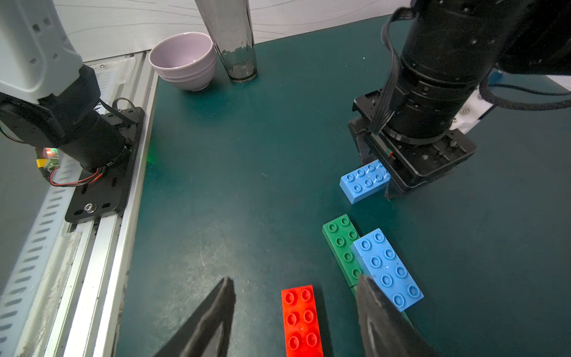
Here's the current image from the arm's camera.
(1) In an image editor, if I drag the gripper horizontally until it overlaps the green lego brick at column 340, row 232, which direction, left or right, do I drag?
Solution: right
(2) As the camera sees it, are both 'the gripper isn't right of the green lego brick at column 340, row 232' and 'the green lego brick at column 340, row 232 isn't left of the gripper' true?
Solution: yes
